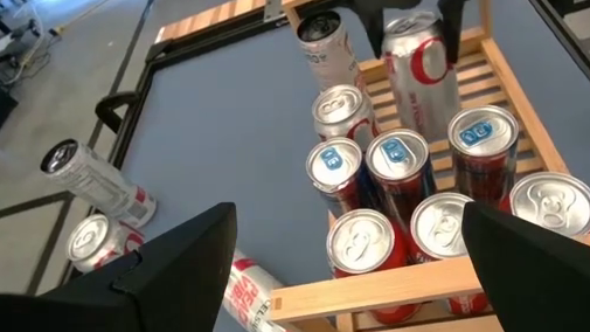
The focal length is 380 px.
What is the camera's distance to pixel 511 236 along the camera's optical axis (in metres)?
0.081

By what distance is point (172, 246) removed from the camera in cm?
7.8

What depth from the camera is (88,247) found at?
42.7cm

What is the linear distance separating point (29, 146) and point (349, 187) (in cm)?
316.3

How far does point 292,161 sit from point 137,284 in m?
0.485

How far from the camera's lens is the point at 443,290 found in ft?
0.708

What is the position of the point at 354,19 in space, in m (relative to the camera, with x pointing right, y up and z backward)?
(0.116, 0.284, -0.718)

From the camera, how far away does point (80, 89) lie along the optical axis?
3053 mm

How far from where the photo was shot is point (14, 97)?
3.459 meters

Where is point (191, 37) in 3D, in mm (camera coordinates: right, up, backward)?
(-250, 310, -916)

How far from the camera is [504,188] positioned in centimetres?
30.8

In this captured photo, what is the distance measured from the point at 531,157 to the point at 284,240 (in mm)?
303

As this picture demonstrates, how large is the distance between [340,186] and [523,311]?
9.51 inches

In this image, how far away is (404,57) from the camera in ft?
1.104

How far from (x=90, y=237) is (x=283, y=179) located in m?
0.242

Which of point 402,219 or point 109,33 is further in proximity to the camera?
point 109,33

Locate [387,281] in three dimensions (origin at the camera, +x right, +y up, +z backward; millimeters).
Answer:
(57, -71, -232)

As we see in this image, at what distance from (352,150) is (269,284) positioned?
6.55 inches

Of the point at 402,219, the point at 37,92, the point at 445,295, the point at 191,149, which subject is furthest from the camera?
the point at 37,92

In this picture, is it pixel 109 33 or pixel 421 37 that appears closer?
pixel 421 37

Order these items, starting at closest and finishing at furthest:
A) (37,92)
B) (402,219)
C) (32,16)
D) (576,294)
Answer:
(576,294) < (402,219) < (37,92) < (32,16)

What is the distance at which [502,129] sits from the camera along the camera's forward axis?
0.949 ft
